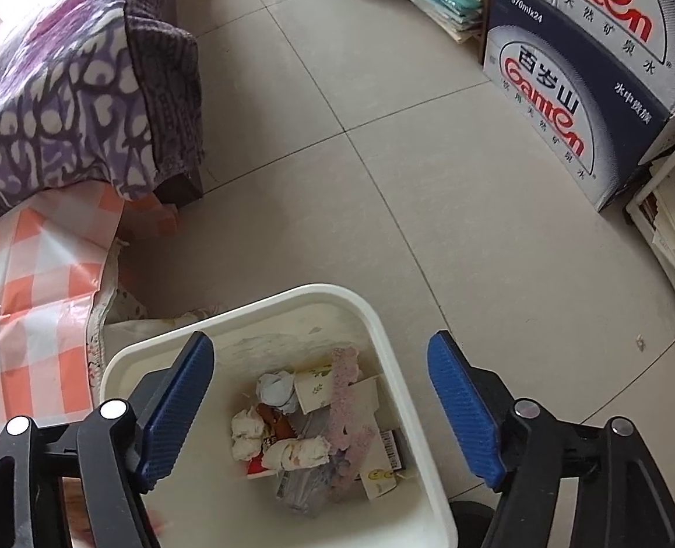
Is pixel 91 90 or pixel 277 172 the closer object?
pixel 91 90

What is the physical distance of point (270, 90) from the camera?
0.678 meters

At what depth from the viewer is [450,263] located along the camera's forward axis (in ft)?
1.648

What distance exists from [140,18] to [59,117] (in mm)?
170

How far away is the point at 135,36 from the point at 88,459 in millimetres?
467

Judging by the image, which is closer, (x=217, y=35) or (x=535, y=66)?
(x=535, y=66)

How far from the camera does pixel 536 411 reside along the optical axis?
0.073 metres

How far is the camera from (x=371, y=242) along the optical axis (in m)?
0.531

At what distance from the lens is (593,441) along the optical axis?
0.227 ft

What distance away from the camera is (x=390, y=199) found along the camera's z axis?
549 mm

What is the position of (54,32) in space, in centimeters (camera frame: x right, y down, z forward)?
(-44.8, -37.4, 33.4)

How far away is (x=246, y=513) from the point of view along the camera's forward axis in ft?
1.136

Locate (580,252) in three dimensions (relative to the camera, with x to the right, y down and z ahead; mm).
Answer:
(381, -26, 470)

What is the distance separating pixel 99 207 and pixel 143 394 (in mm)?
464

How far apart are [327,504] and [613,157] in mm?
607

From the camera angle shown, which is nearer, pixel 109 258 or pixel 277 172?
pixel 109 258

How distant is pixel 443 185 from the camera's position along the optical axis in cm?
54.3

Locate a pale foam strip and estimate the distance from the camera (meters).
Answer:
(346,408), 0.379 meters
